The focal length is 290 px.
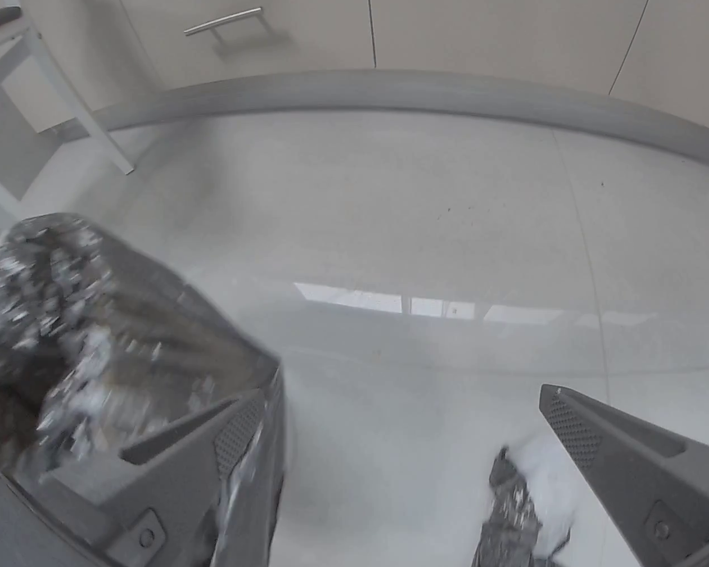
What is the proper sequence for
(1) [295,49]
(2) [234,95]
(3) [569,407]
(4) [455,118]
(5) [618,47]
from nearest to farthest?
1. (3) [569,407]
2. (5) [618,47]
3. (1) [295,49]
4. (4) [455,118]
5. (2) [234,95]

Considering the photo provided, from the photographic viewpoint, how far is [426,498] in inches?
9.85

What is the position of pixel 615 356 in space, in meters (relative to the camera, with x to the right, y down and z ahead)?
(0.301, 0.097, 0.259)

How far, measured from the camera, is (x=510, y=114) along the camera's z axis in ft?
1.421

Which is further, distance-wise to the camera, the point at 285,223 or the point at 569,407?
the point at 285,223

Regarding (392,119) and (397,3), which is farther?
(392,119)

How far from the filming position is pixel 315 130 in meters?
0.502

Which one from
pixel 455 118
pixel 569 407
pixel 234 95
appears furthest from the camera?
pixel 234 95

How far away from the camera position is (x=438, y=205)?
15.12 inches

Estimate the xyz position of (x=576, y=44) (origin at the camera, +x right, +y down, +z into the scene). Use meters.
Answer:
(0.296, -0.323, 0.242)

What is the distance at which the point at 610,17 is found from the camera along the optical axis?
188 millimetres

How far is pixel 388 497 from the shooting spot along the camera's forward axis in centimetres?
25.8

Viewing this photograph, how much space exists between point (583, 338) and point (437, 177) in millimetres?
299

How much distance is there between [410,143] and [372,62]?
0.478 ft

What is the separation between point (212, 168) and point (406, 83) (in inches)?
15.49

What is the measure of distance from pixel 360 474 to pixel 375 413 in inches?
2.56

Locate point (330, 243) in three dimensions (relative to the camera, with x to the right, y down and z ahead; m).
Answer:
(-0.032, -0.052, 0.386)

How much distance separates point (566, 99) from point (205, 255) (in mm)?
656

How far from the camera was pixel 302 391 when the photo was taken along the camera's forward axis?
31.6 cm

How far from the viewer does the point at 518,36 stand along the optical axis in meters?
0.268

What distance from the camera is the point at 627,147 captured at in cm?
37.5

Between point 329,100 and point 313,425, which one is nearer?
point 313,425

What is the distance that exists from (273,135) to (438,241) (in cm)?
38.8
